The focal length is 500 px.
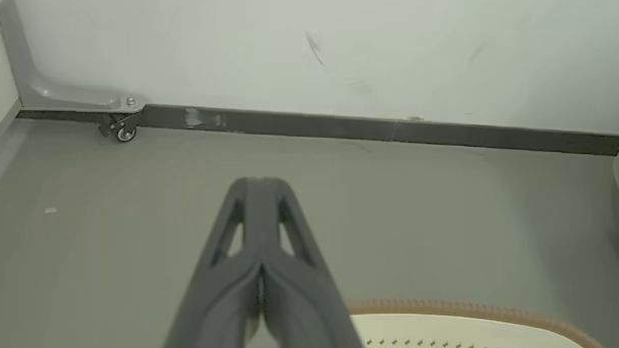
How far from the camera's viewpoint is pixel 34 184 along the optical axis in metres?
0.759

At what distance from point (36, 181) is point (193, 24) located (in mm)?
358

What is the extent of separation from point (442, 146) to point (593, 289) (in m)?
0.324

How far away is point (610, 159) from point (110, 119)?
0.893 meters

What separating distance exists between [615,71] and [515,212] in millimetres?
299

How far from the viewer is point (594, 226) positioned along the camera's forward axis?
0.812m

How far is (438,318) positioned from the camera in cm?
48.4

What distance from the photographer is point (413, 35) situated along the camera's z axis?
0.792 meters

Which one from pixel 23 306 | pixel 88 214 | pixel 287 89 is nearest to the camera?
pixel 23 306

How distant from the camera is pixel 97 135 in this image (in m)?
0.858

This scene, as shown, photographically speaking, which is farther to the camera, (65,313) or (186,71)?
(186,71)

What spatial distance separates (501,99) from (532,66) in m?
0.076

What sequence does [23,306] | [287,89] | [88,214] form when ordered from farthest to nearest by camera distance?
[287,89] > [88,214] > [23,306]

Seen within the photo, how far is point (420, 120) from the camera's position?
90.9cm

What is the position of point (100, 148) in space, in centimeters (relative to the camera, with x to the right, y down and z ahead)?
(-36.3, -4.3, 83.6)

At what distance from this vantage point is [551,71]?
33.13 inches

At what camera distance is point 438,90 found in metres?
0.867

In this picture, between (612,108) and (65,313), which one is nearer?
(65,313)

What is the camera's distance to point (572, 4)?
759 mm

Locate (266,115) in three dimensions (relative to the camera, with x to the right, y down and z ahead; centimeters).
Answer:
(-7.8, -10.4, 88.9)

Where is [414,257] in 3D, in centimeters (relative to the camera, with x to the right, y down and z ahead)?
(14.8, 11.8, 73.6)

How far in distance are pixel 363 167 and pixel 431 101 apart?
169 millimetres

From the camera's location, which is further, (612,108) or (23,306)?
(612,108)
